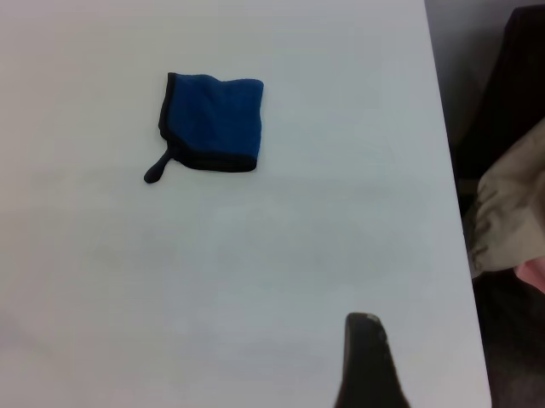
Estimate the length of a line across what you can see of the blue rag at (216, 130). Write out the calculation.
Actual size ~ 11.0 cm
Endpoints: (158, 127), (260, 134)
Size in pixels = sqrt((260 - 158)**2 + (134 - 127)**2) = 102 px
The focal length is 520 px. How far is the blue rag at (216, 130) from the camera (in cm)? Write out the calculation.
Depth = focal length * actual size / size in pixels = 520 * 11.0 / 102 = 56.1 cm
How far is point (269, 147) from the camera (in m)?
0.556
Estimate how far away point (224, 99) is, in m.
0.573
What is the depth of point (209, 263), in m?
0.493
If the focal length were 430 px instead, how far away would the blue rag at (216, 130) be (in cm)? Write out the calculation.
Depth = focal length * actual size / size in pixels = 430 * 11.0 / 102 = 46.4 cm
